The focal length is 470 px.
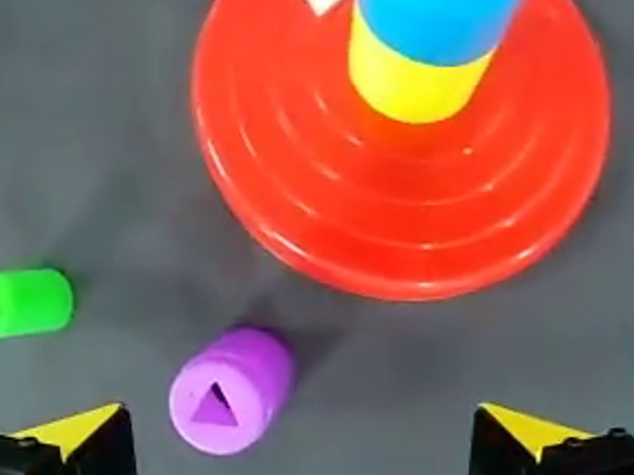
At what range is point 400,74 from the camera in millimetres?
128

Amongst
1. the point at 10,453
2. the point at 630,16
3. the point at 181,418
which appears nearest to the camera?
the point at 10,453

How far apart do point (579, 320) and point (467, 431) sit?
0.210 feet

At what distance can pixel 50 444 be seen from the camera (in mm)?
73

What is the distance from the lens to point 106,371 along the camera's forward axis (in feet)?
0.602

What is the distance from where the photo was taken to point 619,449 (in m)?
0.063

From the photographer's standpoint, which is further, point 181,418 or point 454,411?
point 454,411

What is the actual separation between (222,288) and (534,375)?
12.9cm

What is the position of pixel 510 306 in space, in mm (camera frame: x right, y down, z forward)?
(75, 27, 172)

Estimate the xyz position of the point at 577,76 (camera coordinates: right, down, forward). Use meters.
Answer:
(0.100, -0.063, 0.155)

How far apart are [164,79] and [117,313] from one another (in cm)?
10.3

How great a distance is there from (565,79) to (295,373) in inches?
6.09

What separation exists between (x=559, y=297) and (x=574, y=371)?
32mm

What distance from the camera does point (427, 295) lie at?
15.9 centimetres

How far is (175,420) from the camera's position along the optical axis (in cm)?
12.9

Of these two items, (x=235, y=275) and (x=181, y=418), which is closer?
(x=181, y=418)

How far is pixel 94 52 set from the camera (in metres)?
0.196

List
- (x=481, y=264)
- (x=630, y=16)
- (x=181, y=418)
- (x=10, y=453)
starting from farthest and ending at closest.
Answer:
(x=630, y=16), (x=481, y=264), (x=181, y=418), (x=10, y=453)

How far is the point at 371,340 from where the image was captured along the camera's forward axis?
0.175 meters

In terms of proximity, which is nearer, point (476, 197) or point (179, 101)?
point (476, 197)

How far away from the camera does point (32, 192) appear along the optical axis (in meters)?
0.193

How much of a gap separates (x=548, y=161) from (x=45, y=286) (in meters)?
0.203

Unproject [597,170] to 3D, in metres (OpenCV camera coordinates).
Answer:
(0.105, -0.026, 0.154)
